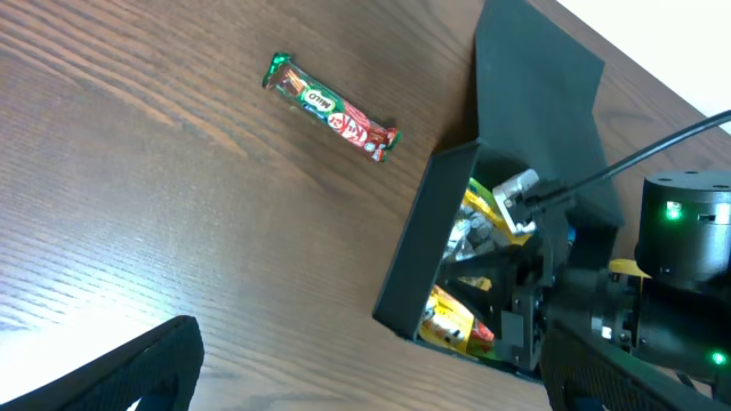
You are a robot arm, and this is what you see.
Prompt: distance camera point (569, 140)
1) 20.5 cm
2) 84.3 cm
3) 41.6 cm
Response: 3) 41.6 cm

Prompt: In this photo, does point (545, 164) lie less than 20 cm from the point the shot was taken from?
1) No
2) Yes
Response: 1) No

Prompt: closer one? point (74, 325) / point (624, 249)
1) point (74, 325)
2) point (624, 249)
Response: 1) point (74, 325)

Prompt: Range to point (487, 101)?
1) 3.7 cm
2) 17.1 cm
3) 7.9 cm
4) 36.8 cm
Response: 4) 36.8 cm

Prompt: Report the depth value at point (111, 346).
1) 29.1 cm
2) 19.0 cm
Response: 1) 29.1 cm

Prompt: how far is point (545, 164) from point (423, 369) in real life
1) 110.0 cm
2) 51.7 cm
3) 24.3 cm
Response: 3) 24.3 cm

